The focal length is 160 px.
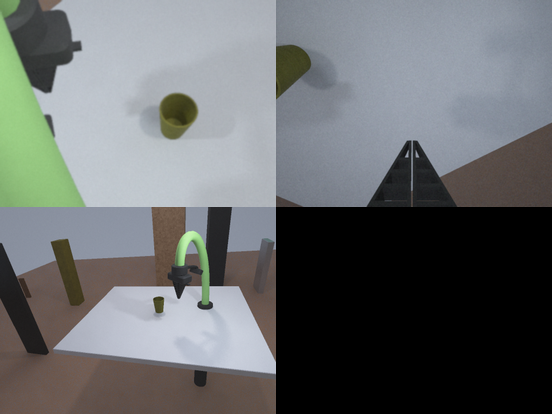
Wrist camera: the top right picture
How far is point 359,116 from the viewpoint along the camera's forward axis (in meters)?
0.328

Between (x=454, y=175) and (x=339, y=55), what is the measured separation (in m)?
1.570

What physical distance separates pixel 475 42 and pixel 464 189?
1762 mm

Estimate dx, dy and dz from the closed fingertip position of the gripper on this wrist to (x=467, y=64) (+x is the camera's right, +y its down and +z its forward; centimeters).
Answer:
(9.1, -10.2, 12.7)

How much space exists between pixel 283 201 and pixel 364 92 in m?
2.427

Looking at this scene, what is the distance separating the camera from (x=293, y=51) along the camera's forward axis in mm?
238

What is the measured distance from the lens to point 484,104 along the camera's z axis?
1.008 feet

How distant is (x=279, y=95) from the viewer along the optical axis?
0.207m

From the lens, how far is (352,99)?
1.009ft

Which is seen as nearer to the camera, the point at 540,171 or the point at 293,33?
the point at 293,33

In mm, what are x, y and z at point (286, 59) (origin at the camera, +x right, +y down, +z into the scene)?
(-174, -60, 216)

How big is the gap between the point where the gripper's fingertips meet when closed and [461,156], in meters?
0.292

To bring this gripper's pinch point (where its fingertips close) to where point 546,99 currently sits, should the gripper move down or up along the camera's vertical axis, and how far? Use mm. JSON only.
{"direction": "up", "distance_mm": 43}

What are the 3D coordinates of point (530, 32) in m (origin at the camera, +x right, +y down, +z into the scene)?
(0.176, -0.108, 0.238)

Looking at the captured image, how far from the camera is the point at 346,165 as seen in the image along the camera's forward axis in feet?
1.357

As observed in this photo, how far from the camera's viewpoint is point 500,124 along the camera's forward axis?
33.3cm

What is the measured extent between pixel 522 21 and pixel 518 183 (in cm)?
184.2

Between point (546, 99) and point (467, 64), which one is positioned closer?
point (467, 64)

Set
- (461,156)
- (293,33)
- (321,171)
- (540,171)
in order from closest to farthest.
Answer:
(293,33) < (461,156) < (321,171) < (540,171)

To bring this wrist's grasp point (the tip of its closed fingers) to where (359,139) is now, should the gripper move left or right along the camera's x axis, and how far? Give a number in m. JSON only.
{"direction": "left", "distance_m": 0.124}

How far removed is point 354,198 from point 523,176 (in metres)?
1.641

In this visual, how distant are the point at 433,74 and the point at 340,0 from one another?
176mm

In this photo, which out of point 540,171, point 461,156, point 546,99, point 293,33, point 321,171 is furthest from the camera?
point 540,171

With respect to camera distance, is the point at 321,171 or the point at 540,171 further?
the point at 540,171

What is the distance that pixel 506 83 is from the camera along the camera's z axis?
0.928ft

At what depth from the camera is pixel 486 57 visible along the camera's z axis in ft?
0.850

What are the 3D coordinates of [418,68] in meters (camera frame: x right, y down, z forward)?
(0.008, -0.060, 0.271)
